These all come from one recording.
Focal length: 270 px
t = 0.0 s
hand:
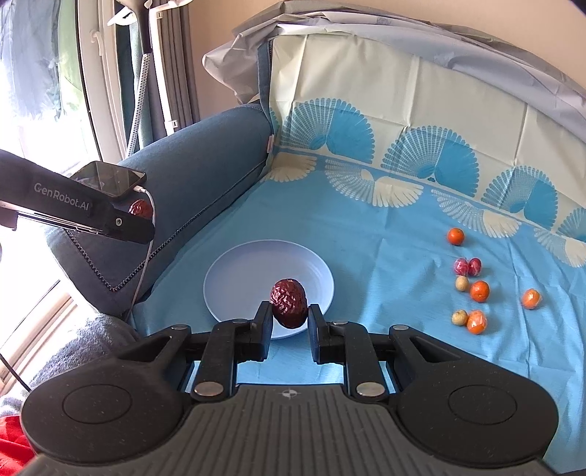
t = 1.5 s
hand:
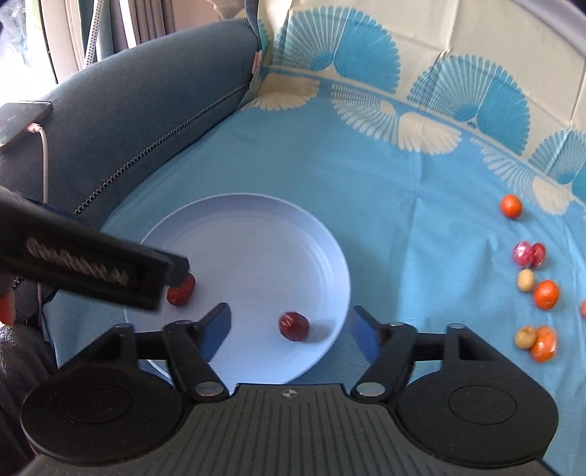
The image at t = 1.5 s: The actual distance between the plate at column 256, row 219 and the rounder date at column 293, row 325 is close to 4.9 inches.
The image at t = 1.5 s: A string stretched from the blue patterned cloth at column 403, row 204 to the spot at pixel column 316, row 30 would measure 15.4 inches.
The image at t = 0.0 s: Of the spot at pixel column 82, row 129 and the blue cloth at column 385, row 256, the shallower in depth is the blue cloth at column 385, row 256.
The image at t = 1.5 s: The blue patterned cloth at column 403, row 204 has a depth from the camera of 12.7 inches.
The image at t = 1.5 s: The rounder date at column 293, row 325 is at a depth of 7.7 inches.
